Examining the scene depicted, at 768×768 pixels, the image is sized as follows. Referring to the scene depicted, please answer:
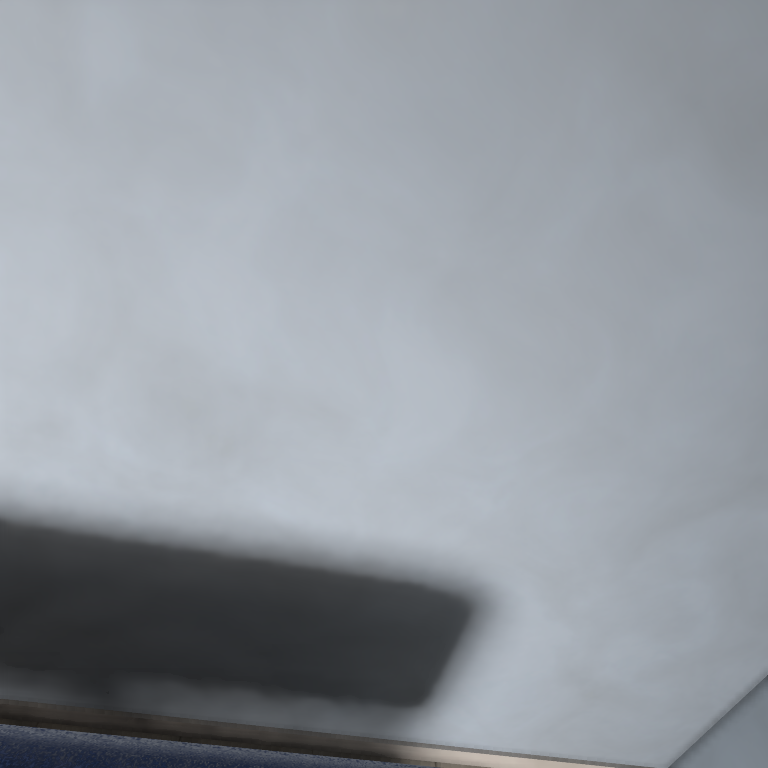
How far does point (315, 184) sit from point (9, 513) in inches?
42.18

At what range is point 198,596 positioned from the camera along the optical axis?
4.436 ft

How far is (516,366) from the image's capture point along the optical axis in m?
1.023

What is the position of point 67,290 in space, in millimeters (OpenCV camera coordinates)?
(-587, -173, 923)

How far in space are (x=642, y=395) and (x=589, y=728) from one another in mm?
1371

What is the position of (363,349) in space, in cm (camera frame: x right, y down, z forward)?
(-4.1, -6.9, 99.6)

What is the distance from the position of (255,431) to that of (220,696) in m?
1.056

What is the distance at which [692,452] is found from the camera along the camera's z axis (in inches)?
45.06

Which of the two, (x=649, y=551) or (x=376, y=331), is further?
(x=649, y=551)

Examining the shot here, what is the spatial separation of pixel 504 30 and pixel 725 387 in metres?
0.829

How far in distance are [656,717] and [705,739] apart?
0.786 ft

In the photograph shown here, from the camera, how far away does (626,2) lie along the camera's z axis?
728 millimetres

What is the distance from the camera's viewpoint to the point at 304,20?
730mm

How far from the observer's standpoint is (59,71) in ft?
2.475

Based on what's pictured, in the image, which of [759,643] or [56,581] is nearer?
[56,581]

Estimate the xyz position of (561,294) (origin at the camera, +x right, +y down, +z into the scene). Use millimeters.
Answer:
(338, -171, 948)

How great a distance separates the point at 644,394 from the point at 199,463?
0.991 meters

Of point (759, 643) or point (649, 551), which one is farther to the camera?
point (759, 643)

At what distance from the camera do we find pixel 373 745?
173.8 cm

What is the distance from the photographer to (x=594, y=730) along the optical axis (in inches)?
68.84

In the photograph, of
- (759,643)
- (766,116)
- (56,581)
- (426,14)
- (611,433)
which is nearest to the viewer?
(426,14)

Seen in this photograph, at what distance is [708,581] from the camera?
4.491 ft

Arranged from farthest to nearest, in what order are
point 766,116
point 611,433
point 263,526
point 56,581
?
1. point 56,581
2. point 263,526
3. point 611,433
4. point 766,116
